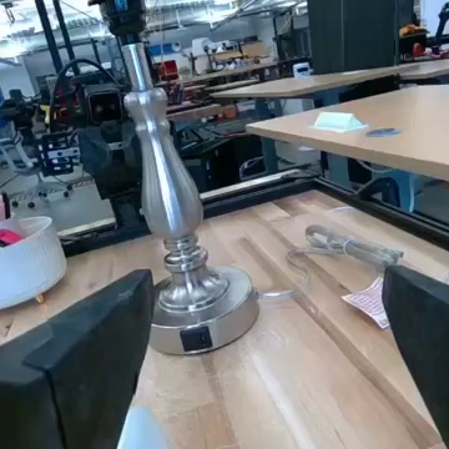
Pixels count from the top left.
My fingers vs the shiny silver flared stand seen at 205,307: how far apart, left to right? (in m) Tell me briefly.

Just about 0.037 m left.

My camera shows the shiny silver flared stand seen at 205,307; should I move up or down in this frame to point straight at it? Tell me briefly.

In the picture, down.

Give the depth of the shiny silver flared stand seen at 205,307 relative to the camera. (in m) Tell me briefly.

About 0.398 m from the camera.

